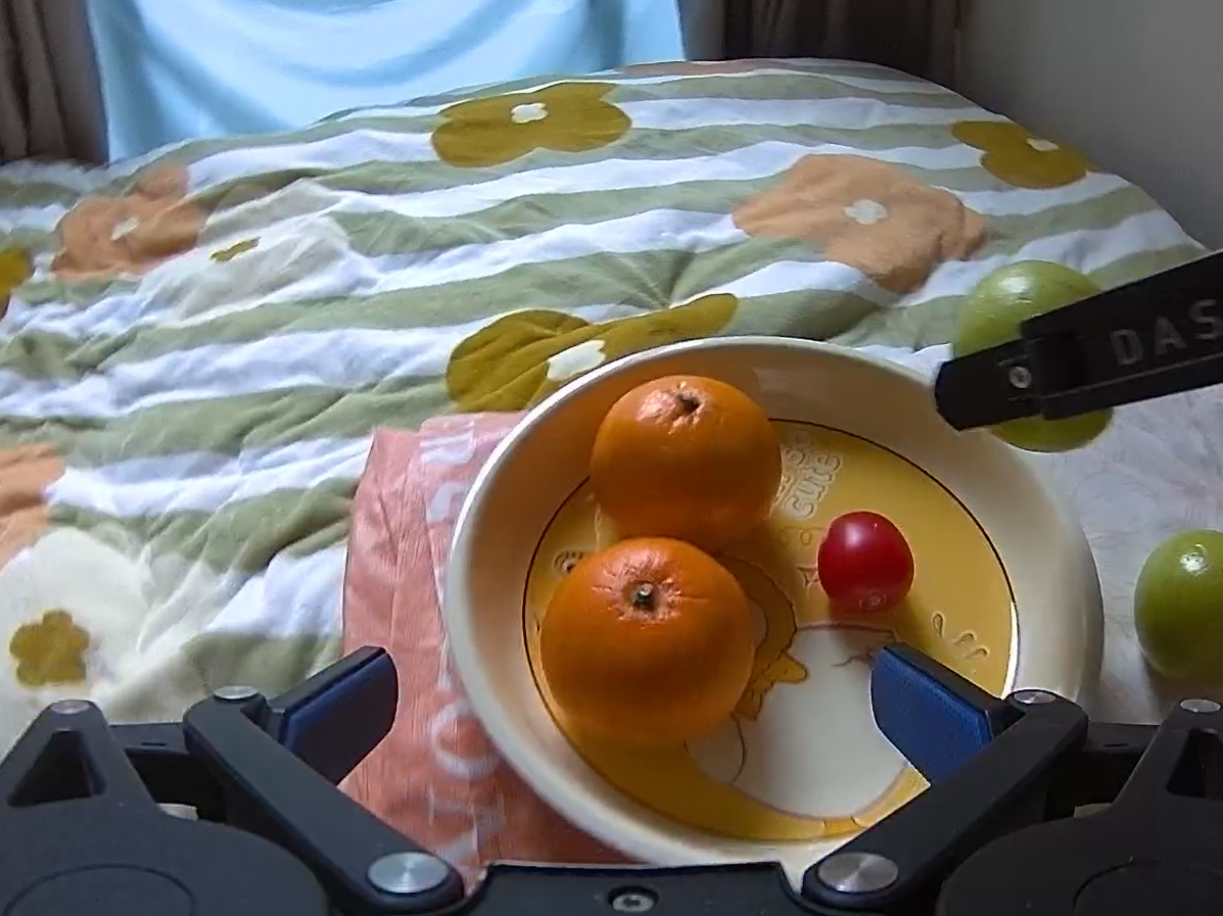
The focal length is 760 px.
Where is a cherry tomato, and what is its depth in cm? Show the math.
Location: (866, 571)
Endpoints: (865, 512), (865, 612)
Span in the image = 612 - 512 = 100 px
True span ~ 3.1 cm
Distance from the camera = focal length * true span / span in the image = 760 * 3.1 / 100 = 23.6 cm
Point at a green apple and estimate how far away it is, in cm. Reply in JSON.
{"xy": [1202, 603], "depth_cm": 19.0}
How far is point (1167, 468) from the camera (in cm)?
28.1
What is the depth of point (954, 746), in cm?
10.6
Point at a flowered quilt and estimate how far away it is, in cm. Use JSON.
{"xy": [112, 395], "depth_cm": 64.1}
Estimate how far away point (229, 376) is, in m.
0.643
